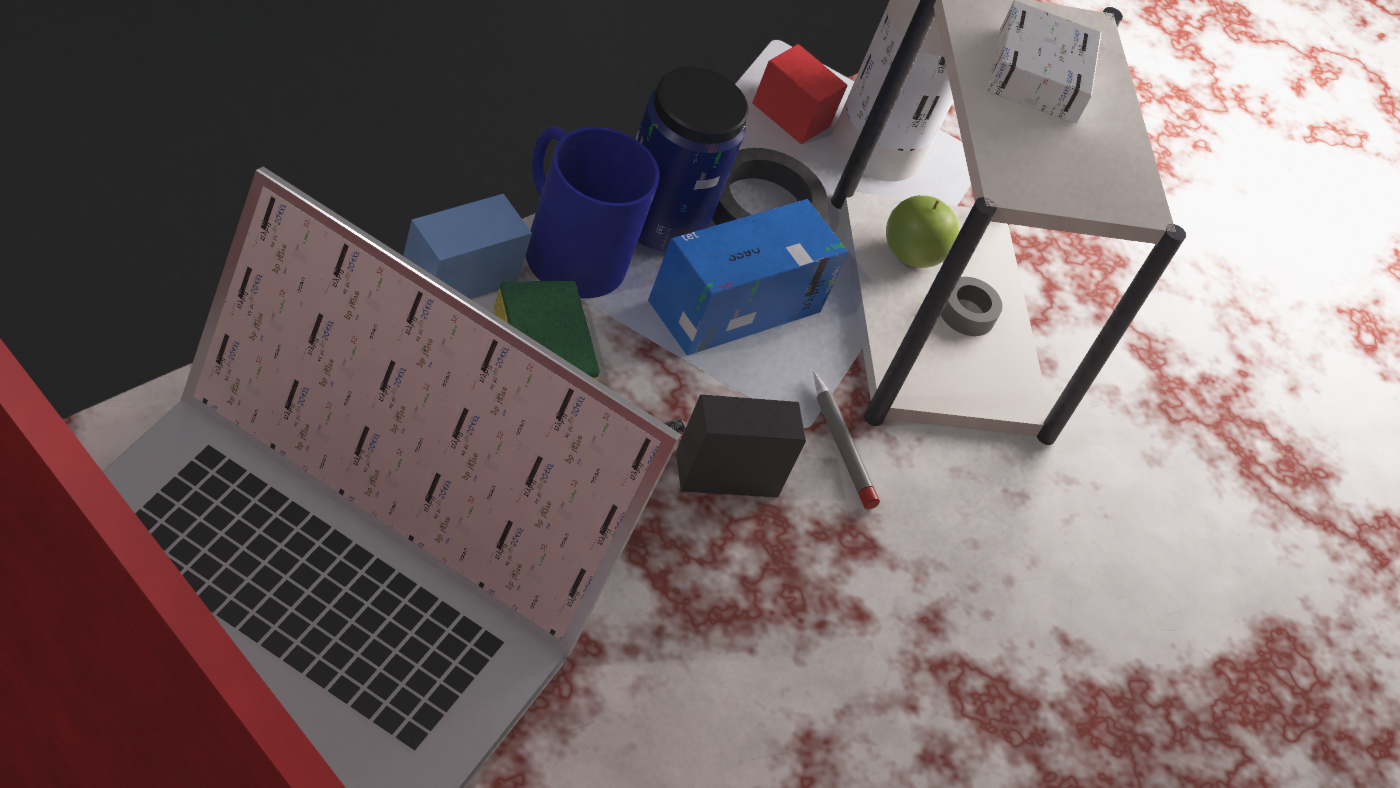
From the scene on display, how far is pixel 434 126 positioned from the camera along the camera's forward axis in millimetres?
2966

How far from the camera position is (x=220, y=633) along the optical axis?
38.55 inches

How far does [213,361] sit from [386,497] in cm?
16.2

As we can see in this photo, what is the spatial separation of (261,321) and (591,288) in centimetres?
32.9

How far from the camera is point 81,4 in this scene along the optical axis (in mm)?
2932

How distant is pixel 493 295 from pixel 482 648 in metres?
0.346

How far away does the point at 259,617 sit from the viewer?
1.483 meters

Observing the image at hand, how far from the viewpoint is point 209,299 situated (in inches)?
105.16

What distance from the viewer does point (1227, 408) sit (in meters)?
1.887

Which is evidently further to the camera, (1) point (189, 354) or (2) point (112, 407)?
(1) point (189, 354)

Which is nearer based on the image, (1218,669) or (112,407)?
(112,407)

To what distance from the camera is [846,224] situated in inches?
74.58

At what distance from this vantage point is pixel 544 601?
1517mm

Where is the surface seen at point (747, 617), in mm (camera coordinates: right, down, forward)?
(36, 168, 1608)

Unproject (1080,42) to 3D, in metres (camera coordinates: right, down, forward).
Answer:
(0.298, -0.276, 1.677)

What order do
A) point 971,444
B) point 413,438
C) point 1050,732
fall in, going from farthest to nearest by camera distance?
point 971,444
point 1050,732
point 413,438

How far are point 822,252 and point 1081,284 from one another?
0.303 metres
